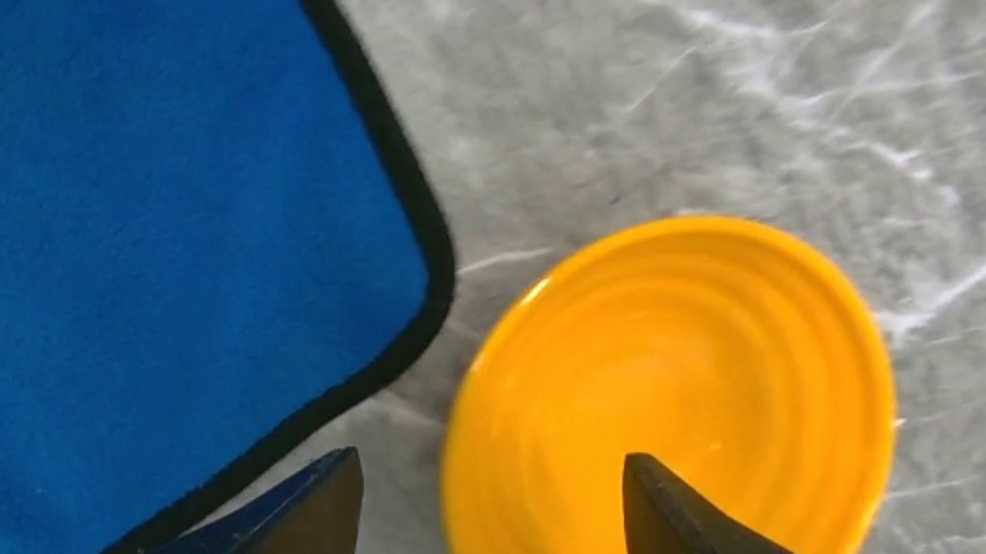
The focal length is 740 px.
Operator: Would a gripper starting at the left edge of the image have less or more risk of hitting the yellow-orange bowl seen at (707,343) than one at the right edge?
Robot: less
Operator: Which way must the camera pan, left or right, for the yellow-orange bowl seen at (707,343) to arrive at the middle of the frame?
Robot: right
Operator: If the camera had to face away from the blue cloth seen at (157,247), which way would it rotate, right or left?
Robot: right
